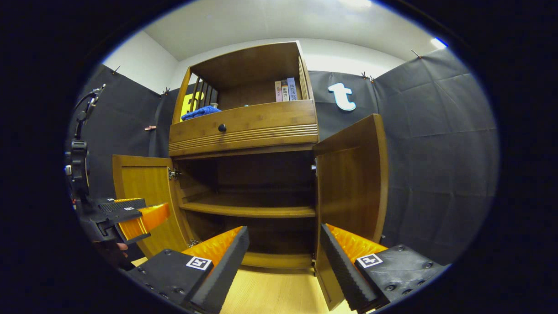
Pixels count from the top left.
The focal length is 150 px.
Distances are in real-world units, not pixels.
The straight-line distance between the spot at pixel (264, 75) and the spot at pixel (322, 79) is 50.9 centimeters.
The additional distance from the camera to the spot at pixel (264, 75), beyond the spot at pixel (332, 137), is 52.0 centimeters.
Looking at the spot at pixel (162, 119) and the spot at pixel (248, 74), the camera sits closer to the spot at pixel (248, 74).
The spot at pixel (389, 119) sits 83.8 centimeters from the camera.
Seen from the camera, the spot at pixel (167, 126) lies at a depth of 91.1 centimeters.
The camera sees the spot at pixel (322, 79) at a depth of 97.8 centimeters.
